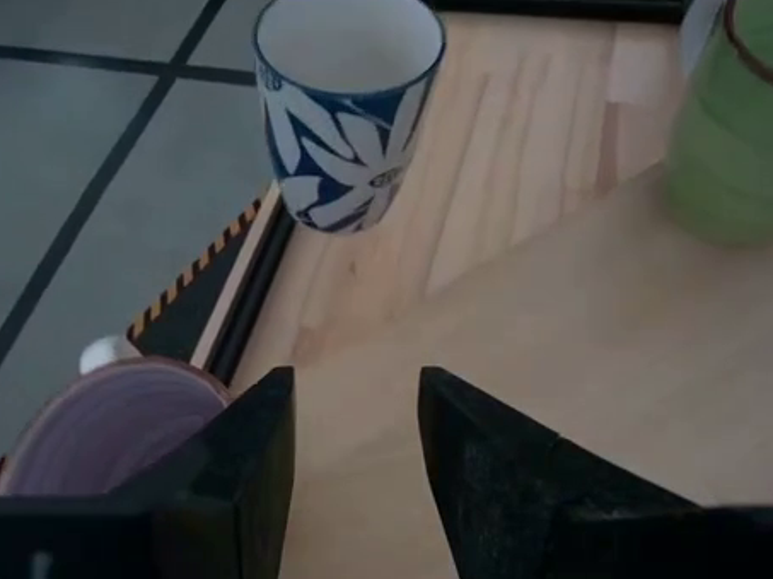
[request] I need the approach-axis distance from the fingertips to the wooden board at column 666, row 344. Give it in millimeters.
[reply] 141 mm.
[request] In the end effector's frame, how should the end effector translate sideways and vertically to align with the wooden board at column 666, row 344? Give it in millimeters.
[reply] Move the gripper 155 mm to the right and 52 mm down.
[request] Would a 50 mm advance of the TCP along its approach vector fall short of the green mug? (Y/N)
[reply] Y.
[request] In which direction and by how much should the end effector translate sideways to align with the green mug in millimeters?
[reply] Around 163 mm to the right.
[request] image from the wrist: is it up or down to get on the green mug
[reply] Camera frame says up.
